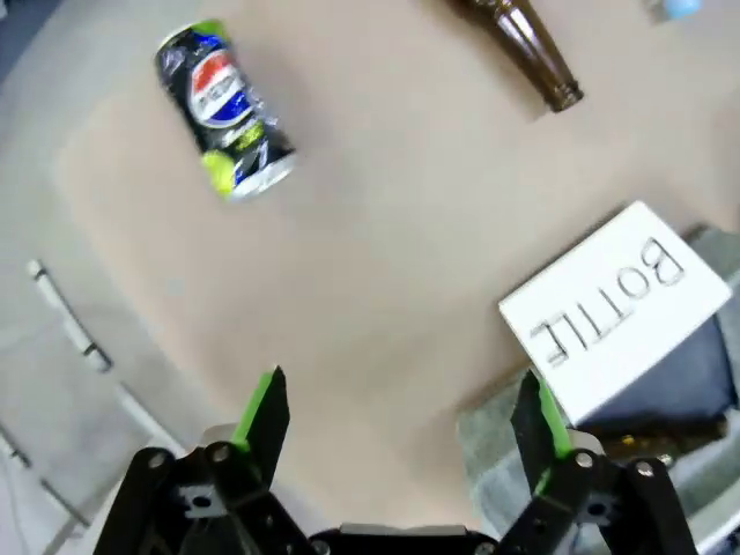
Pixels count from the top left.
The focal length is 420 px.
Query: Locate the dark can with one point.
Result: (226, 110)
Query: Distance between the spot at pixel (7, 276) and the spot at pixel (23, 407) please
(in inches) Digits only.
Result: 24.6
